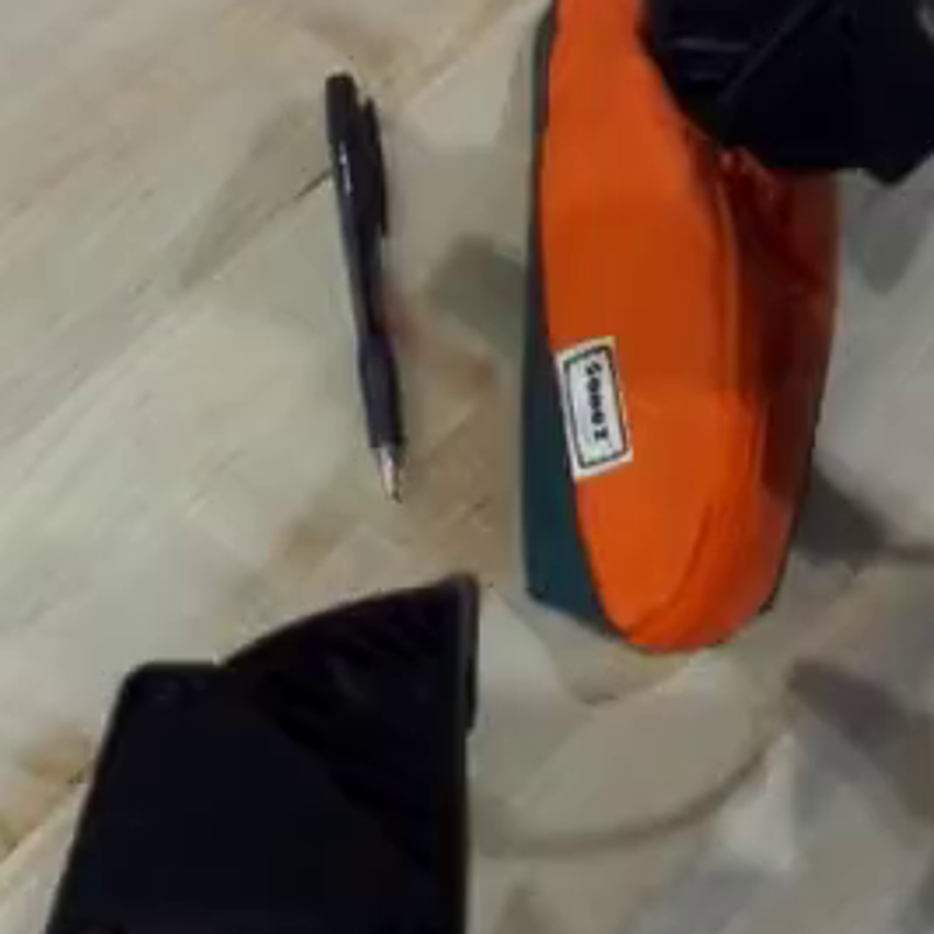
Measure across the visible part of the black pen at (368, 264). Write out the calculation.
Physical span ≈ 14.1 cm
Edges: (346, 73), (396, 497)
Span in the image = √((396 − 346)² + (497 − 73)²) = 427 px
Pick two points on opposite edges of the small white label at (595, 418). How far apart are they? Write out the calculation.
Physical span ≈ 3.6 cm
Edges: (586, 345), (603, 470)
Span in the image = √((603 − 586)² + (470 − 345)²) = 126 px
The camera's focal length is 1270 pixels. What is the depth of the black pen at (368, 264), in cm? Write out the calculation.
Depth = focal length × physical span / span in the image = 1270 × 14.1 / 427 = 41.9 cm
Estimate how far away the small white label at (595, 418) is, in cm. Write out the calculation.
Depth = focal length × physical span / span in the image = 1270 × 3.6 / 126 = 36.3 cm
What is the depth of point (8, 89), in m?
0.42
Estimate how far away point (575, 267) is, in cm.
36.3
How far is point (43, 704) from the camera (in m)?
0.37
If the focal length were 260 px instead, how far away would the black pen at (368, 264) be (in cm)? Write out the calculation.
Depth = focal length × physical span / span in the image = 260 × 14.1 / 427 = 8.6 cm
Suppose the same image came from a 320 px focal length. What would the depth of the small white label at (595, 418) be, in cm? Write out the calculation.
Depth = focal length × physical span / span in the image = 320 × 3.6 / 126 = 9.1 cm
